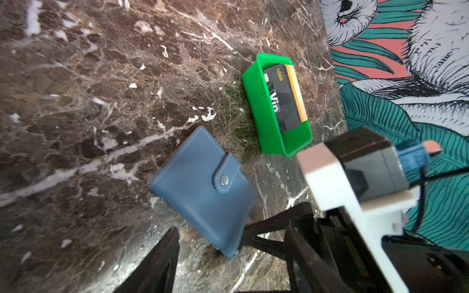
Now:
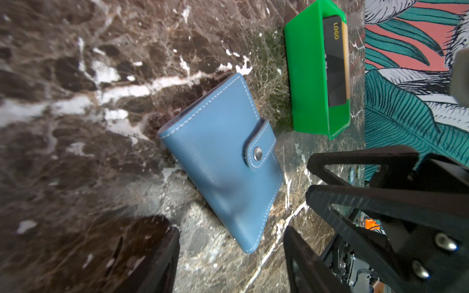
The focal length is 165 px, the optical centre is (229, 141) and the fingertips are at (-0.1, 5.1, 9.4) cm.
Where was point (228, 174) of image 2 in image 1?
[201, 199]
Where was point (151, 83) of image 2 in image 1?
[138, 143]
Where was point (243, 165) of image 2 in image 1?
[214, 190]
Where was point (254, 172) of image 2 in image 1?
[223, 194]
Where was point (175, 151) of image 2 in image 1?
[159, 194]
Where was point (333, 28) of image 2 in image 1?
[277, 73]
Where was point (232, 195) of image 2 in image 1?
[206, 214]
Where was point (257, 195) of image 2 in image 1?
[226, 210]
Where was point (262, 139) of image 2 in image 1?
[227, 168]
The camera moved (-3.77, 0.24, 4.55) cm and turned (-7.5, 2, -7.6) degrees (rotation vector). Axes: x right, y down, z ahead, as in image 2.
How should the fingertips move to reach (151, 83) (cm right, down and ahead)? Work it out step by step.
Match in image 1: (138, 143)
Lens distortion: small, but non-square pixels can throw off triangulation
Depth ≈ 9.1 cm
Right of the camera ≈ -4.3 cm
Down from the camera ≈ -3.0 cm
From the fingertips = (right, down, depth) − fingertips = (-4.3, -3.0, 9.1) − (-0.1, 5.1, 9.4) = (-4.2, -8.1, -0.3) cm
Between the fingers? no
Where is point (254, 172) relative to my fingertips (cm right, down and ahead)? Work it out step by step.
Match in image 1: (223, 194)
Lens distortion: small
With the camera's turn undone = (223, 194) rotated by (7.5, -2, 7.6) degrees = (212, 170)
Disparity in x = 212 − 254 = -42 px
Pixels from centre = 212 − 229 = -17 px
Depth = (focal length × move right − pixels from centre × move ahead) / disparity = (165 × (-3.77) − (-17) × 4.55) / (-42) = (-622.05 − (-77.35)) / (-42) = -544.7 / (-42) = 13.0 cm
Right of the camera = (x − centre x) × depth / focal length = (254 − 229) × 13.0 / 165 = 2.0 cm
Down from the camera = (y − centre y) × depth / focal length = (172 − 141) × 13.0 / 165 = 2.4 cm
From the fingertips = (right, down, depth) − fingertips = (2.0, 2.4, 13.0) − (-0.1, 5.1, 9.4) = (2.1, -2.7, 3.6) cm
Between the fingers? no
